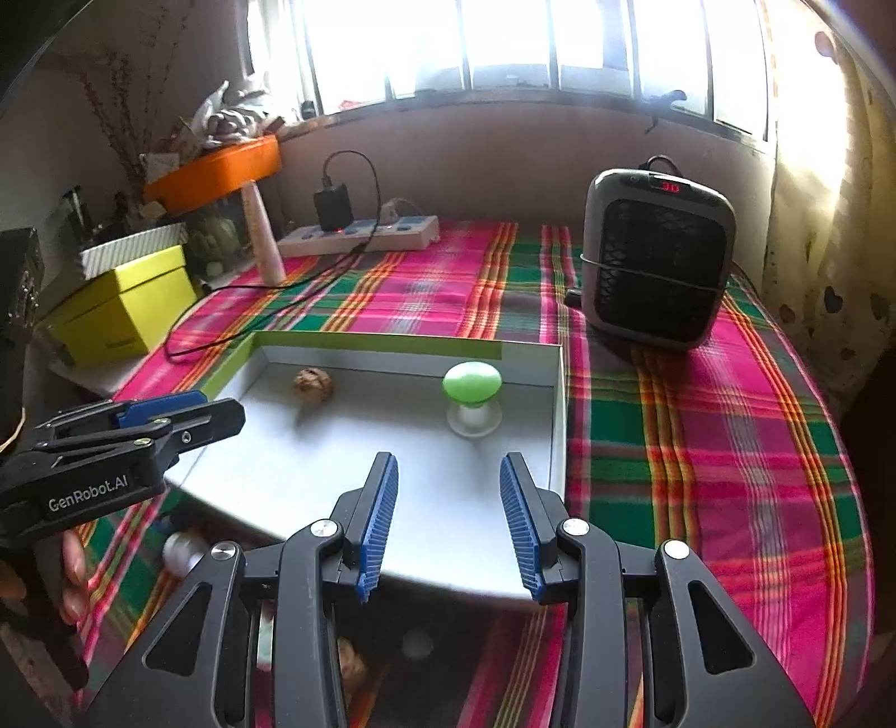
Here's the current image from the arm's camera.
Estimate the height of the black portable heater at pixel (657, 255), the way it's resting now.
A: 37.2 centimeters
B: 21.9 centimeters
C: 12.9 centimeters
C: 12.9 centimeters
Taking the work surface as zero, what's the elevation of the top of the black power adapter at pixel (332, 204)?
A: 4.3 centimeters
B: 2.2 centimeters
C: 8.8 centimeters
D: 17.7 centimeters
C: 8.8 centimeters
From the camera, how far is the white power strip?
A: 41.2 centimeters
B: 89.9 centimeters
A: 41.2 centimeters
